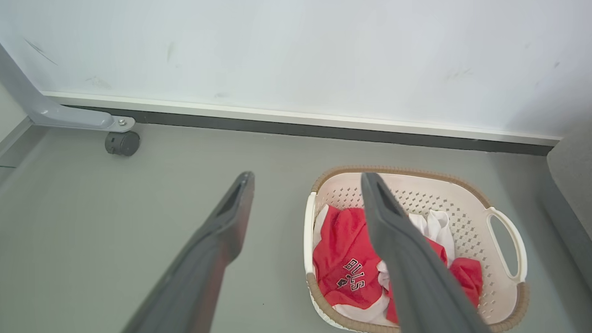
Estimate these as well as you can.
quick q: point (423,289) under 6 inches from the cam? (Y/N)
Y

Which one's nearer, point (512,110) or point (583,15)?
Point (583,15)

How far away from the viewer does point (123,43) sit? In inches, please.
20.0 inches

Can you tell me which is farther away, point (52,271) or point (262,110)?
Point (262,110)

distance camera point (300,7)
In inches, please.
17.8 inches

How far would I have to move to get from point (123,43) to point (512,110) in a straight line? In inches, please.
33.0 inches

